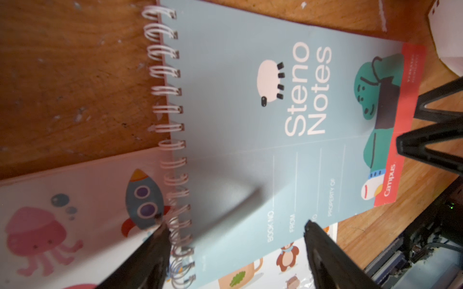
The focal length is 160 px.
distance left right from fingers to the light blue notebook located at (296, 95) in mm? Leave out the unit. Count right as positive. 44
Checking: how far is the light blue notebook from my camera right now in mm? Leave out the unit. 113
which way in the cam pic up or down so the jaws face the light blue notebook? up
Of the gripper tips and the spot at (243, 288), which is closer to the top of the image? the gripper tips
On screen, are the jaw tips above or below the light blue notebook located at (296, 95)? below
